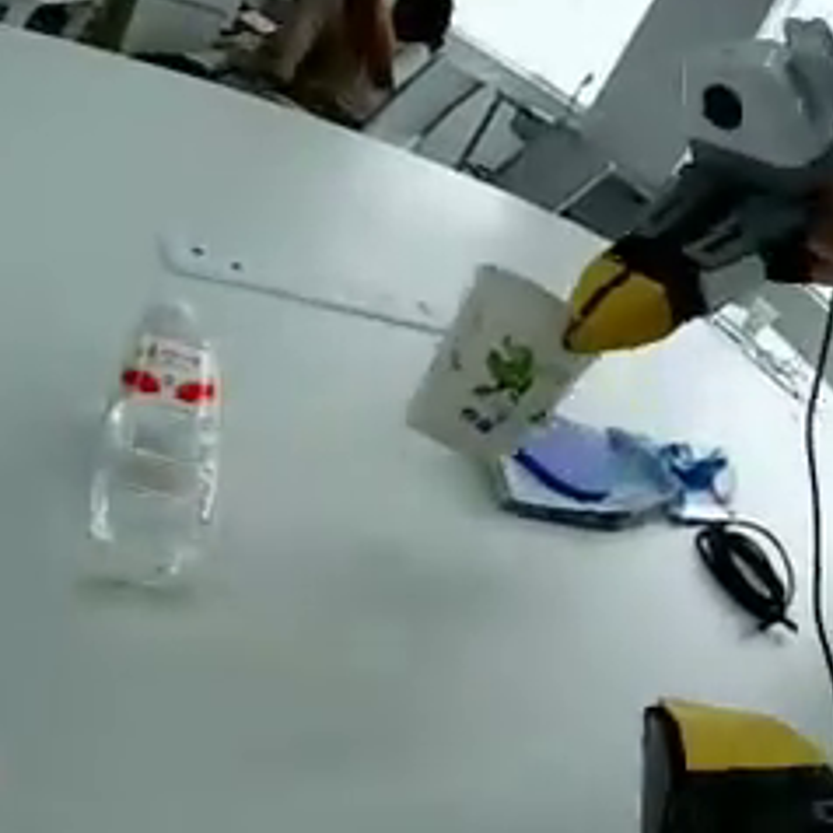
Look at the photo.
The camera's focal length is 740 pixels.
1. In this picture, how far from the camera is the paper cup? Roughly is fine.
0.32m
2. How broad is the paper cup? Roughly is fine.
0.06m
